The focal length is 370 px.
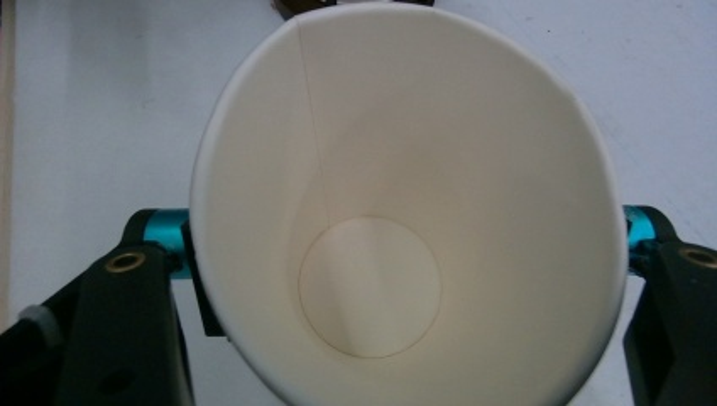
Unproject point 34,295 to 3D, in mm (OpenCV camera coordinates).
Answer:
(-126, 36, 142)

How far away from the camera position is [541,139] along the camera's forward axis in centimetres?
7.8

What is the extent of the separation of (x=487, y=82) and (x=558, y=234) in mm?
36

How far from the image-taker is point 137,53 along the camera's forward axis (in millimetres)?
205

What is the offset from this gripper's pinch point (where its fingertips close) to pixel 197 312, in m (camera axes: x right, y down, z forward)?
(-0.072, 0.037, 0.032)

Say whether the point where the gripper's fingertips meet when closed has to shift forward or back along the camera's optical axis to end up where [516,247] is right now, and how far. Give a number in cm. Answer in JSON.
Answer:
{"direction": "back", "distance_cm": 2.6}

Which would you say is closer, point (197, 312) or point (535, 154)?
point (535, 154)

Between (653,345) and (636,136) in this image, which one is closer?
(653,345)

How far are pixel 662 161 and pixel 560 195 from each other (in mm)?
180

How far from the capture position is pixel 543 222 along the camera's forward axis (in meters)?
0.08

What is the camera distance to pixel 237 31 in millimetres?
220

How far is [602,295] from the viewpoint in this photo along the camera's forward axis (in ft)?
0.21

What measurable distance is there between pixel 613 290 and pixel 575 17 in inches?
10.48

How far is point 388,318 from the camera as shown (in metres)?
0.12

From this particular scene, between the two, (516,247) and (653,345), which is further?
(516,247)

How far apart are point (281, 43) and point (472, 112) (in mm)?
45

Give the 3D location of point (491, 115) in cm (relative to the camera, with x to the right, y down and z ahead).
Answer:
(3.0, -2.0, 8.3)

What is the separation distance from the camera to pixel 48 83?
190 mm

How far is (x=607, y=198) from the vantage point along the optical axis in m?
0.07

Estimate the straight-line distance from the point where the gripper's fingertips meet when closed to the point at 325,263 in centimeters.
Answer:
2.9

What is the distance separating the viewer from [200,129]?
184 millimetres

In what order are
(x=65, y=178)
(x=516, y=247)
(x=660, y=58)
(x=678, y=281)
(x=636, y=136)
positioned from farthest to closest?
(x=660, y=58), (x=636, y=136), (x=65, y=178), (x=516, y=247), (x=678, y=281)

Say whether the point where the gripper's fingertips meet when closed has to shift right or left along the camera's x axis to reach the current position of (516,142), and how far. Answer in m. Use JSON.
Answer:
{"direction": "right", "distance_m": 0.026}

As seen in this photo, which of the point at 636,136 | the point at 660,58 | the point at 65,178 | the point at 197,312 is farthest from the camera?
the point at 660,58

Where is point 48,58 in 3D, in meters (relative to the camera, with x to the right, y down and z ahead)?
(-0.168, -0.078, 0.198)

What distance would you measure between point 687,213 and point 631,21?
0.16m

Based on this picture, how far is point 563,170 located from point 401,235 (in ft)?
0.21
